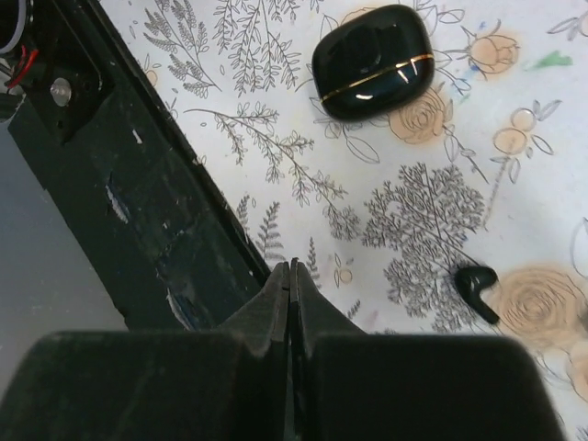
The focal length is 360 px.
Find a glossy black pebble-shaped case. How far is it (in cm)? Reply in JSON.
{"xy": [374, 63], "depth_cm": 15.5}
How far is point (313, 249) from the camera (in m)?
0.203
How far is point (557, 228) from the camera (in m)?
0.157
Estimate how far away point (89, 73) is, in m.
0.246
